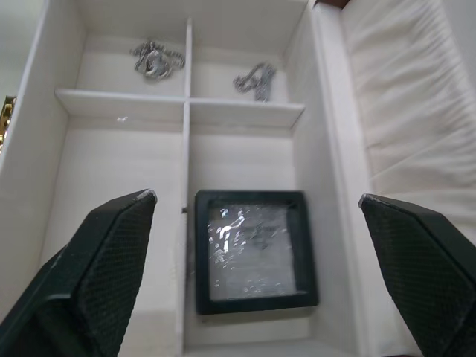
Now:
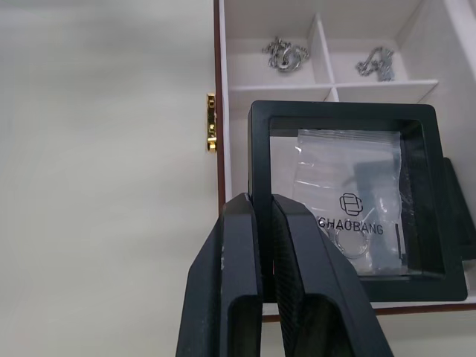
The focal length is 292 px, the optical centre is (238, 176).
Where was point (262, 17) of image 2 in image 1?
[124, 14]
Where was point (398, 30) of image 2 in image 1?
[282, 48]
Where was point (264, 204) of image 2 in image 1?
on the gripper
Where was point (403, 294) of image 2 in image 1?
on the gripper
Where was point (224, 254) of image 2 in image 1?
on the gripper
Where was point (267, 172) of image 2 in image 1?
on the gripper
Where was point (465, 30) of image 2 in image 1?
[330, 57]
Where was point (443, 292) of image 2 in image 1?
on the gripper
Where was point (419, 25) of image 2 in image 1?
[298, 46]
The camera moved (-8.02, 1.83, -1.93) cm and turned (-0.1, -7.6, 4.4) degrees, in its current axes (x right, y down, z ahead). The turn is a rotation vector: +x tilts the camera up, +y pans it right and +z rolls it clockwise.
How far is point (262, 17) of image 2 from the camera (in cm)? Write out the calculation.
In image 1: (124, 14)
Lens distortion: small
Without the rotation = (124, 14) rotated by (0.1, 7.6, -4.4) degrees = (155, 28)
Shift in x = 155 - 262 = -107 px
Pixels from centre = 155 - 238 = -83 px
Depth = (focal length * move right - pixels from centre * move ahead) / shift = (292 * (-8.02) - (-83) * (-1.93)) / (-107) = (-2341.84 - 160.19) / (-107) = -2502.03 / (-107) = 23.4 cm
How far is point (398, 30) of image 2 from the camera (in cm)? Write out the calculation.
In image 1: (282, 48)
Lens distortion: small
Without the rotation = (282, 48) rotated by (0.1, 7.6, -4.4) degrees = (312, 39)
Shift in x = 312 - 398 = -86 px
Pixels from centre = 312 - 238 = 74 px
Depth = (focal length * move right - pixels from centre * move ahead) / shift = (292 * (-8.02) - 74 * (-1.93)) / (-86) = (-2341.84 - (-142.82)) / (-86) = -2199.02 / (-86) = 25.6 cm
